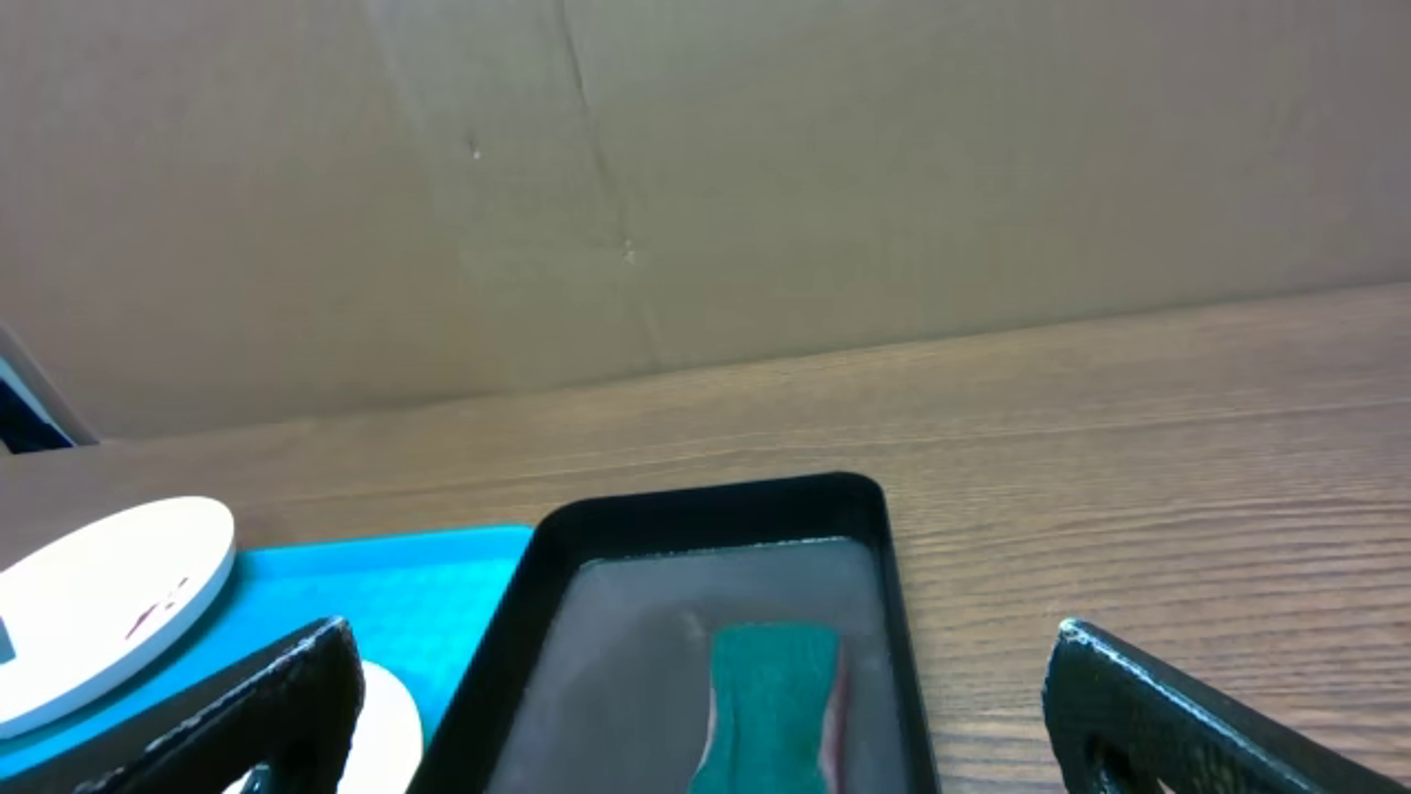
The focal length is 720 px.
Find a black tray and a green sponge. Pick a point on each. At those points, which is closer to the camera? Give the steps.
Black tray: pixel (658, 565), depth ≈ 40.3 cm
Green sponge: pixel (777, 662), depth ≈ 28.6 cm
Compare the depths: 28.6 < 40.3
Closer: green sponge
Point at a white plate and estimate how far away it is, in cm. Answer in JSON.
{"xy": [115, 587], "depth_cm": 47.4}
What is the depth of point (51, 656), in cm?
43.1
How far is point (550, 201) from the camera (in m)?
0.592
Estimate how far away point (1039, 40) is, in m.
0.484
